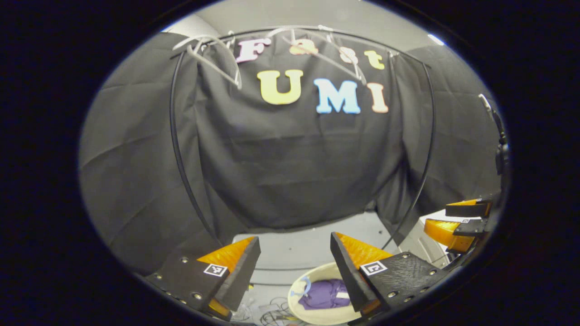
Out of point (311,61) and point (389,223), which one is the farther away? point (389,223)
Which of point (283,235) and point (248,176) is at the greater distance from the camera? point (283,235)
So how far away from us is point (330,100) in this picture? 915mm
